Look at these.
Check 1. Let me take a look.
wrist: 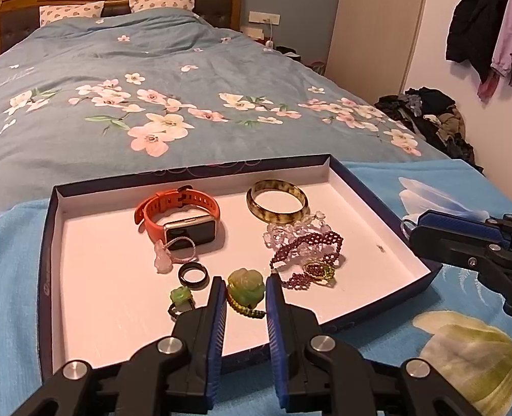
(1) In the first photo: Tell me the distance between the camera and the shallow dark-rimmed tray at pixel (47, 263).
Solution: about 184 mm
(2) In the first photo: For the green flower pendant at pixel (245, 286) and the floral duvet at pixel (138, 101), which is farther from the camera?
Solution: the floral duvet
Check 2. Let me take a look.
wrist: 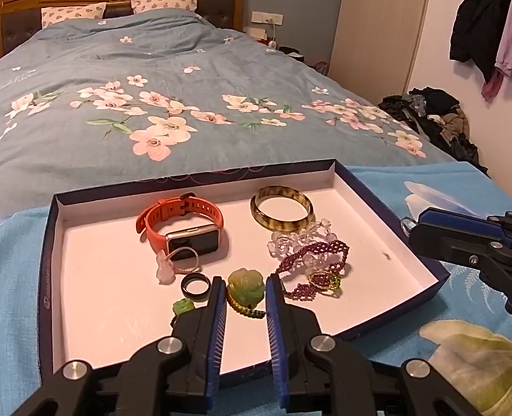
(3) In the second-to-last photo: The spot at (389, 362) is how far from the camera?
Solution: about 191 mm
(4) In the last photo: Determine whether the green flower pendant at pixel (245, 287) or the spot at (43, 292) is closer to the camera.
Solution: the green flower pendant at pixel (245, 287)
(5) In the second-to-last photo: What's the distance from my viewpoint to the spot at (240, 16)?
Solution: about 1953 mm
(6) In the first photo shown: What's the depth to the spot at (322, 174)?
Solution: about 361 mm
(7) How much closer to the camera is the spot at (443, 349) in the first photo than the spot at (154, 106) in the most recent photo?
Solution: 422 mm
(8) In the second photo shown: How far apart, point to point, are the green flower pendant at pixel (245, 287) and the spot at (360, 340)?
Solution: about 132 mm
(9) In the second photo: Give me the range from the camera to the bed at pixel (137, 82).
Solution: about 775 mm
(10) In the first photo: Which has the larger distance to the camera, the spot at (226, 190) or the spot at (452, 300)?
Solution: the spot at (226, 190)
